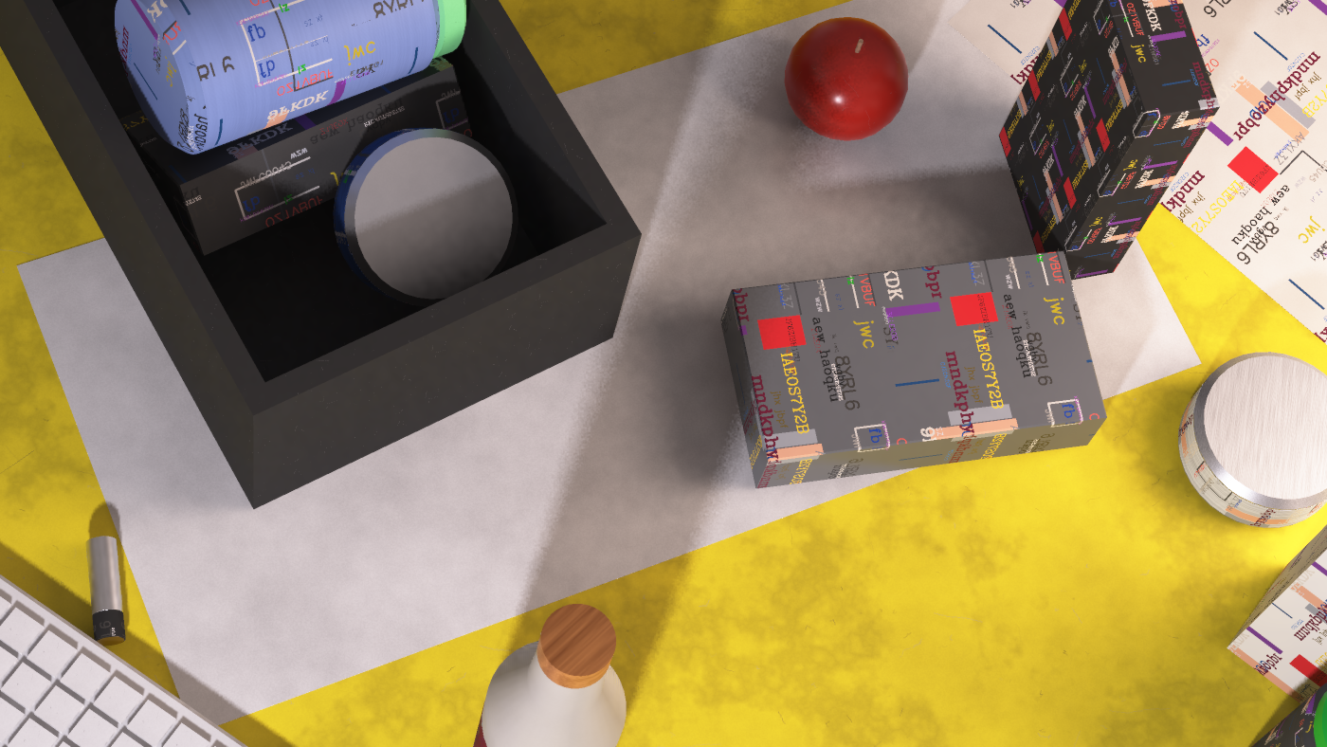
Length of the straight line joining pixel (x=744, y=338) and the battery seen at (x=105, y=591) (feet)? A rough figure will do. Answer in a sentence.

From pixel (x=744, y=338) to the battery seen at (x=105, y=591) it is 1 ft.

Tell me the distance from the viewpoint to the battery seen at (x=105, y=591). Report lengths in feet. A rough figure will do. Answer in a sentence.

In this image, the depth of the battery seen at (x=105, y=591) is roughly 4 ft.

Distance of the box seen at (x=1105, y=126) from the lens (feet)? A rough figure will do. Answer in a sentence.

By my estimate, the box seen at (x=1105, y=126) is 4 ft from the camera.

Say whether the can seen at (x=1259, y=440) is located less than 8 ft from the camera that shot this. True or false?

true

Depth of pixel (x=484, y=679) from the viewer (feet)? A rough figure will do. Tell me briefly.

From the lens, pixel (x=484, y=679) is about 4 ft away.

